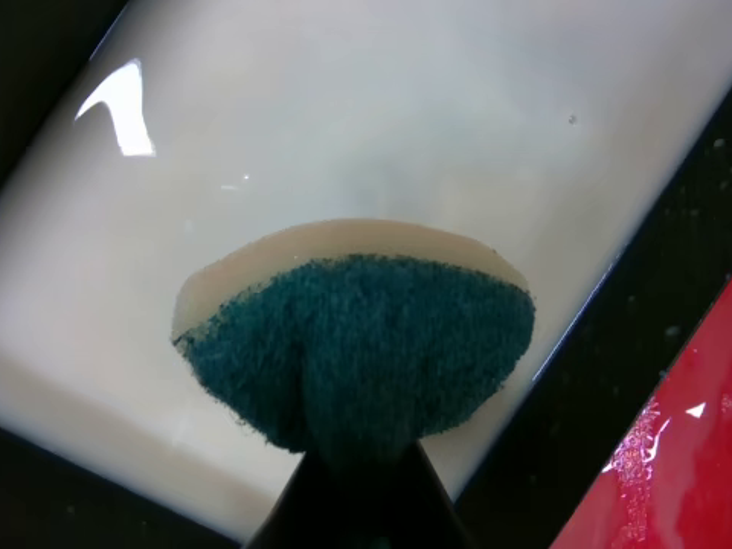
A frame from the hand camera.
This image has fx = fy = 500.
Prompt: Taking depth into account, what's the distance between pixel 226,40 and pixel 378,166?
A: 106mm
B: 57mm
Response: B

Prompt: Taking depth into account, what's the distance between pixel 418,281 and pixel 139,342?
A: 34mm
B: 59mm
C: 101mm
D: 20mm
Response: C

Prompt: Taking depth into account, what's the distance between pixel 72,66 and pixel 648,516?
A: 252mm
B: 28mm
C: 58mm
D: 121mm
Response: A

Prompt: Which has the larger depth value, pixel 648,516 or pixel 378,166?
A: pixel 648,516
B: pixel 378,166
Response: A

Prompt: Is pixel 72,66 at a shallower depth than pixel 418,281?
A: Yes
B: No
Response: B

